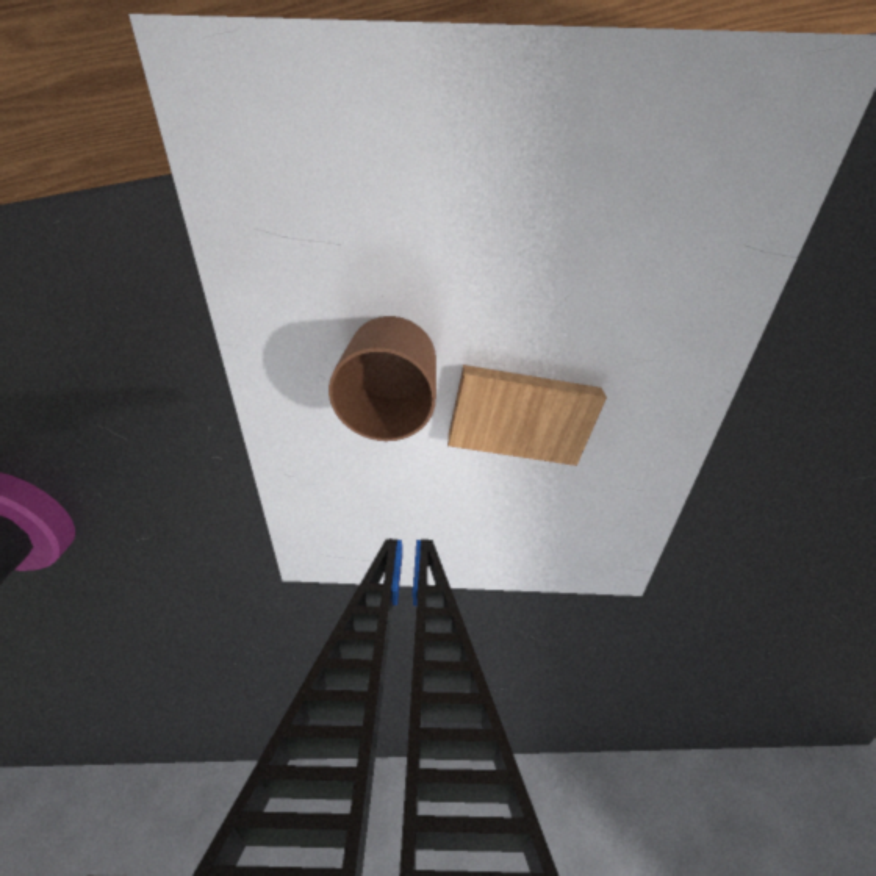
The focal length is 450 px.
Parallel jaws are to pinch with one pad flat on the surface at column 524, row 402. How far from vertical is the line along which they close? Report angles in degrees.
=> 0
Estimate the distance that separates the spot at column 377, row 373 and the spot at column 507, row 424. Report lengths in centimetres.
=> 8.4
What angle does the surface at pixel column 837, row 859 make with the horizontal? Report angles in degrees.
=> 90
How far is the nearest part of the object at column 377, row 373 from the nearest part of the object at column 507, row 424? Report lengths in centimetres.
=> 1.5
